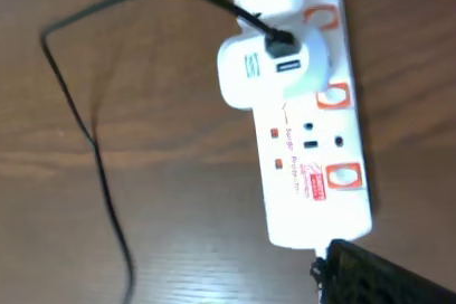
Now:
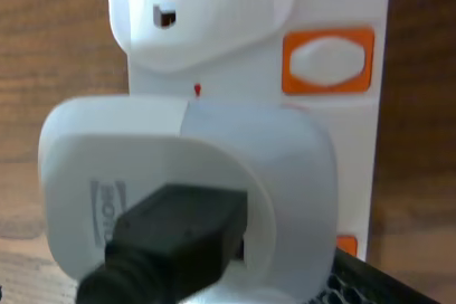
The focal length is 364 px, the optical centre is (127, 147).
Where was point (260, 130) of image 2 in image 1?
[297, 28]
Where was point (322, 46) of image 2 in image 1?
[316, 12]
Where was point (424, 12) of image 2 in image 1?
[356, 2]
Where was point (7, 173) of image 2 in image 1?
[171, 113]
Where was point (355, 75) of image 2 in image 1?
[331, 21]
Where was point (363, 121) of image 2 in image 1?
[337, 36]
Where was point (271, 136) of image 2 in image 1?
[301, 29]
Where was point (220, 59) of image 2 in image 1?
[279, 23]
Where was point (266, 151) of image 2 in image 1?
[300, 32]
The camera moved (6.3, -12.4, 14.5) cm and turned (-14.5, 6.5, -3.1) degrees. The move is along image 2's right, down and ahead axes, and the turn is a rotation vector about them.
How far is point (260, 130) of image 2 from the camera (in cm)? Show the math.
In image 1: (297, 28)
Lens distortion: small
With the camera's turn undone = (297, 28) rotated by (14.5, -6.5, 3.1) degrees = (275, -67)
Disparity in y = -67 - 130 = -197 px
Pixels from centre = -67 - 147 = -214 px
Depth = (focal length * move down - pixels from centre * move ahead) / disparity = (364 * (-12.4) - (-214) * 14.5) / (-197) = (-4513.6 - (-3103)) / (-197) = -1410.6 / (-197) = 7.2 cm
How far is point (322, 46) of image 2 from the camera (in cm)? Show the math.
In image 1: (316, 12)
Lens distortion: small
With the camera's turn undone = (316, 12) rotated by (14.5, -6.5, 3.1) degrees = (297, -84)
Disparity in y = -84 - 46 = -130 px
Pixels from centre = -84 - 147 = -231 px
Depth = (focal length * move down - pixels from centre * move ahead) / disparity = (364 * (-12.4) - (-231) * 14.5) / (-130) = (-4513.6 - (-3349.5)) / (-130) = -1164.1 / (-130) = 9.0 cm
